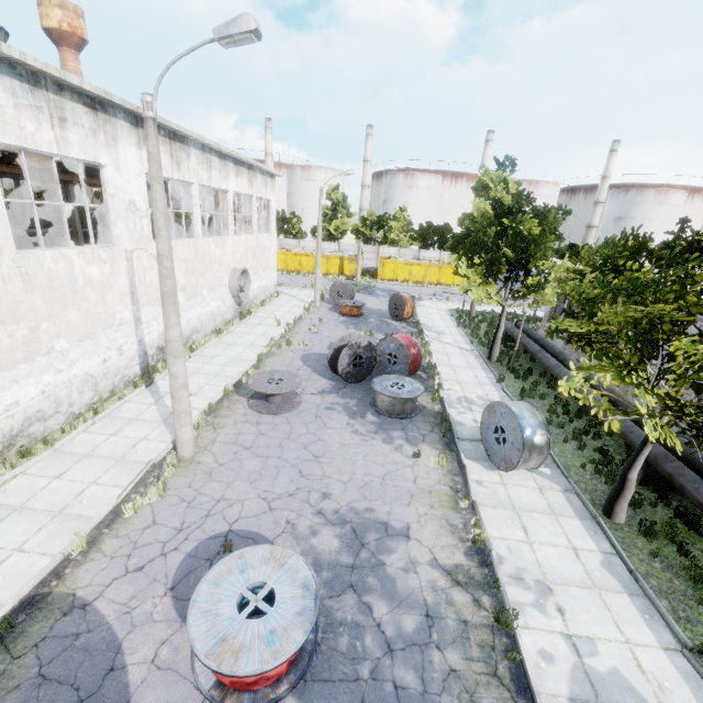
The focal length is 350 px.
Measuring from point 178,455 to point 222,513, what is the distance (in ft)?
9.06

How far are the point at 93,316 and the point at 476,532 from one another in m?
13.4

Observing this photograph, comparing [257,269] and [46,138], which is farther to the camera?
[257,269]

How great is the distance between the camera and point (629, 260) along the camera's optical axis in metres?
7.34

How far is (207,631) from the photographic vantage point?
17.4 ft

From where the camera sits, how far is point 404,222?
49969 millimetres

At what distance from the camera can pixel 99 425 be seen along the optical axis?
11.5 metres

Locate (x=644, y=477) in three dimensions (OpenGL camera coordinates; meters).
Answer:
(8.71, -3.74, -10.45)

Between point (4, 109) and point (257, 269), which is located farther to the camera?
point (257, 269)

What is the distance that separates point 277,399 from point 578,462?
10544 millimetres

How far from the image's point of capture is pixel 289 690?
5.37 meters

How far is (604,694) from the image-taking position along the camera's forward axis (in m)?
5.64

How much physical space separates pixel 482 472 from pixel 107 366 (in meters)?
13.4

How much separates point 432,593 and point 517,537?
2809 millimetres

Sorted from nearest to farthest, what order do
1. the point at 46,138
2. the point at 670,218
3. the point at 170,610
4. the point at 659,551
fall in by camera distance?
1. the point at 170,610
2. the point at 659,551
3. the point at 46,138
4. the point at 670,218

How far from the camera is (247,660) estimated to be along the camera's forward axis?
4984mm

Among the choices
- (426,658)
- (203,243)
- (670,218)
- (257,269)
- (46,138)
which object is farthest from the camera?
(670,218)

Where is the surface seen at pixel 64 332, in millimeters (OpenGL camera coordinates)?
(-8900, 596, -10891)

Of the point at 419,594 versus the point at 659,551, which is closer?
the point at 419,594

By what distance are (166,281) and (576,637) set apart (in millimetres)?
11236

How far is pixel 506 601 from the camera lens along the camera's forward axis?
22.4 feet

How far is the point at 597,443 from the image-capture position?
12602 millimetres

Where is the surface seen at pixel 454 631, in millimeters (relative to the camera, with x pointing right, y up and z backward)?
(1864, -5073, -6379)
